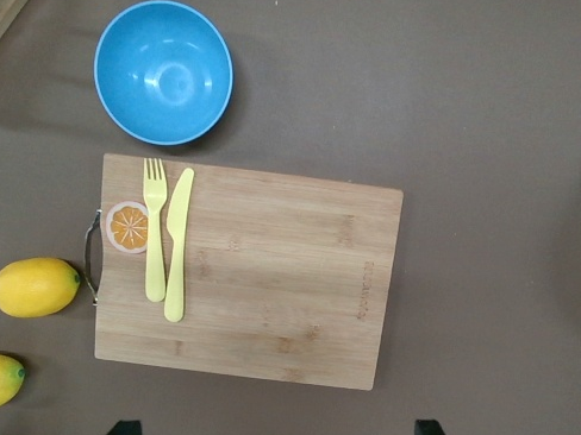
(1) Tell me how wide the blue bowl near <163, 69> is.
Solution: Close to 13 cm.
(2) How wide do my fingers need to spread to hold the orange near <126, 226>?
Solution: About 5 cm.
